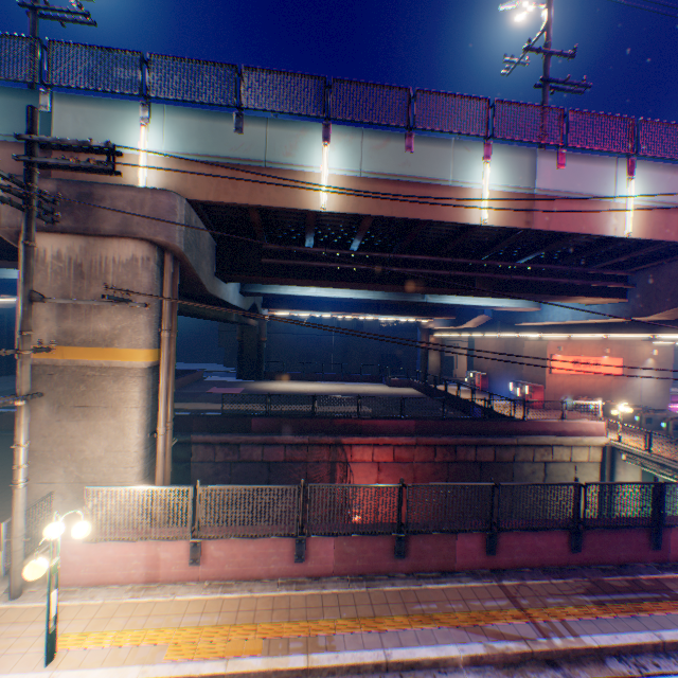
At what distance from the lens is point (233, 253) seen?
13070 millimetres

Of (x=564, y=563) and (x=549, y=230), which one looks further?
(x=549, y=230)

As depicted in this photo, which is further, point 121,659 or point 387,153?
point 387,153

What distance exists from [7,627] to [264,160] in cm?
1174

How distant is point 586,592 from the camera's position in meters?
7.81

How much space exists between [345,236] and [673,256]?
12563mm

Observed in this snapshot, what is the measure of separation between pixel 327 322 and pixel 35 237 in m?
44.6

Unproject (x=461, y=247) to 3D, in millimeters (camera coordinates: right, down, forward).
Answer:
(4844, -3628, 13422)

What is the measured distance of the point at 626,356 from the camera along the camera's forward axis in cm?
2978

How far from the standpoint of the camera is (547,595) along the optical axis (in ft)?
25.1

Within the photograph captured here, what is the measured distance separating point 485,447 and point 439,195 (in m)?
15.1

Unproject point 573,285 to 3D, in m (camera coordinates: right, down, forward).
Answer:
(10.23, -2.33, 14.78)

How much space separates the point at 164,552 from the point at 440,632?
598 cm

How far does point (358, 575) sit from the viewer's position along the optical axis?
797 cm

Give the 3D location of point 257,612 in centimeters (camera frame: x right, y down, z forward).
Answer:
(-164, 553, 685)

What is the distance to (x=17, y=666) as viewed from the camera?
557 cm

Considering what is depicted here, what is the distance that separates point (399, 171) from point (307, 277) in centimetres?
514

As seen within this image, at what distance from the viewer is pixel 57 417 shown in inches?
339

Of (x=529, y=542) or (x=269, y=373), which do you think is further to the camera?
(x=269, y=373)

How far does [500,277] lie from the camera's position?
1398 cm

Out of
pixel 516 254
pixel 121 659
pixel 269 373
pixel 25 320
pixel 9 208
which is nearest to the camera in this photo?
pixel 121 659

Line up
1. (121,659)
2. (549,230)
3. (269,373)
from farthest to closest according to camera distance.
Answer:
1. (269,373)
2. (549,230)
3. (121,659)

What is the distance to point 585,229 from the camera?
434 inches
